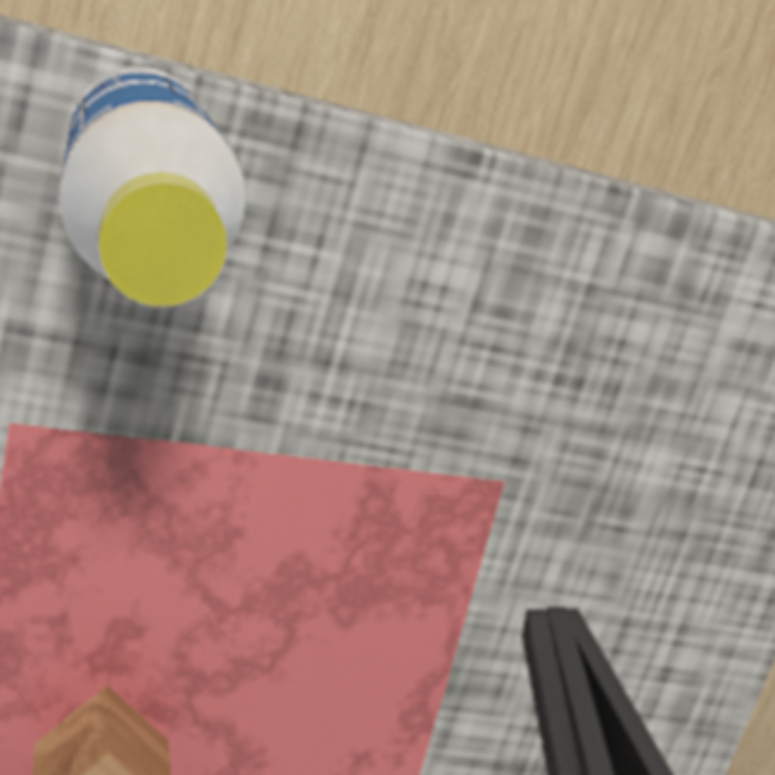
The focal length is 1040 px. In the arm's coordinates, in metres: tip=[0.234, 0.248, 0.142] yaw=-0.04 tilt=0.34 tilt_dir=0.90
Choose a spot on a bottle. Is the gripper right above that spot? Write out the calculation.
Bottle: pixel (155, 205)
Spot straight below the gripper: (132, 258)
Error right in the image ≈ 0.006 m
Error up in the image ≈ 0.012 m
Image right, in the arm's axes = (cos(yaw), sin(yaw)) = (cos(-0.04), sin(-0.04)) = (0.999, -0.040)
Image up, in the arm's axes = (-sin(yaw), cos(yaw)) = (0.040, 0.999)
Move = error right * image right + error up * image up = 0.006 * (0.999, -0.040) + 0.012 * (0.040, 0.999) = (0.006, 0.012) m
Target = tip + move = (0.234, 0.248) + (0.006, 0.012) = (0.240, 0.260) m
Distance to move = sqrt(0.006^2 + 0.012^2) = 0.013 m
Lined up (within 0.02 m)? 0.013 < 0.02, so yes
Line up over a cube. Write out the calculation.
Cube: pixel (103, 761)
Spot straight below the gripper: (132, 258)
Error right in the image ≈ -0.015 m
Error up in the image ≈ -0.235 m
Image right, in the arm's axes = (cos(yaw), sin(yaw)) = (cos(-0.04), sin(-0.04)) = (0.999, -0.040)
Image up, in the arm's axes = (-sin(yaw), cos(yaw)) = (0.040, 0.999)
Move = error right * image right + error up * image up = -0.015 * (0.999, -0.040) + (-0.235) * (0.040, 0.999) = (-0.024, -0.234) m
Target = tip + move = (0.234, 0.248) + (-0.024, -0.234) = (0.210, 0.014) m
Distance to move = sqrt((-0.024)^2 + (-0.234)^2) = 0.235 m
Lined up before moving (within 0.02 m)? 0.235 >= 0.02, so no
